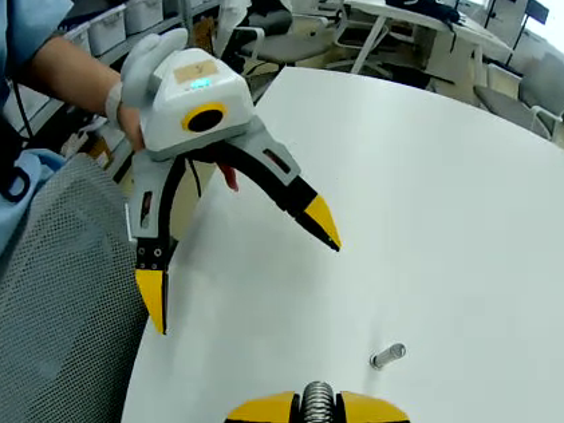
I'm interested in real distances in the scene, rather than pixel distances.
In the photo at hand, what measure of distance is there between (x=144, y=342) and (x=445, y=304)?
0.322 m

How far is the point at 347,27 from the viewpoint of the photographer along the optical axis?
5.712ft

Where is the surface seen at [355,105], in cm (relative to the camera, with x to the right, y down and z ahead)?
(12.8, -20.1, 48.3)

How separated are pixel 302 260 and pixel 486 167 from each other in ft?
1.187

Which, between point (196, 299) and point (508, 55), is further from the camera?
point (508, 55)

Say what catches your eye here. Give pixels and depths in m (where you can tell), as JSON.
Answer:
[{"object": "spring", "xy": [316, 419], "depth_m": 0.084}, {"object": "grey mesh chair", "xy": [32, 372]}]

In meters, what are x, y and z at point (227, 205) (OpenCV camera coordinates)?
(-0.068, -0.009, 0.343)

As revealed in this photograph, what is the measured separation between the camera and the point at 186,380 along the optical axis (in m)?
0.220

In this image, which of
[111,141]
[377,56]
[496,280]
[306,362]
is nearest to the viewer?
[306,362]

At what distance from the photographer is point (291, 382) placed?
0.714 ft

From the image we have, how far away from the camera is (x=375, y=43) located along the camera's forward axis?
64.48 inches

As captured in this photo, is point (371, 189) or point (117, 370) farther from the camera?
point (371, 189)

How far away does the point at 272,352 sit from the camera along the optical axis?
0.771 ft

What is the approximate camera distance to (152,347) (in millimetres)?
239

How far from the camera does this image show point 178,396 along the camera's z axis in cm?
21.0

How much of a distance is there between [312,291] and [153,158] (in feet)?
0.628

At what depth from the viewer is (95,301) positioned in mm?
248

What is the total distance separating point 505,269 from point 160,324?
38.5 centimetres
